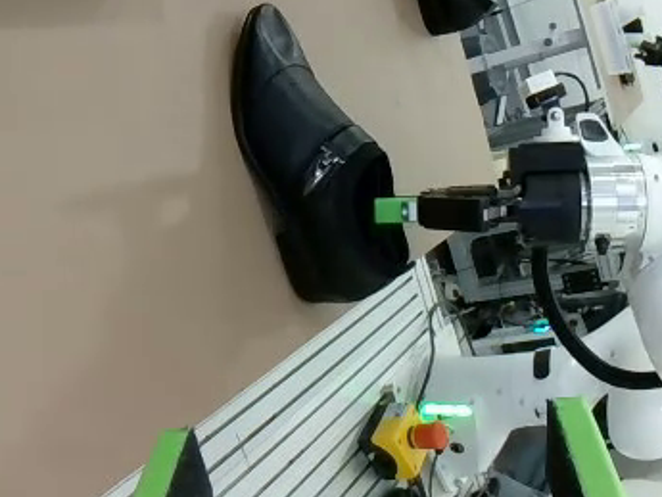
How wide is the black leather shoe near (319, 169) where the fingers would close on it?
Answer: 100 mm
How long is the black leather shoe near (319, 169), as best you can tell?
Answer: 271 mm
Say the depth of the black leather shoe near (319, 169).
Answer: 563 mm
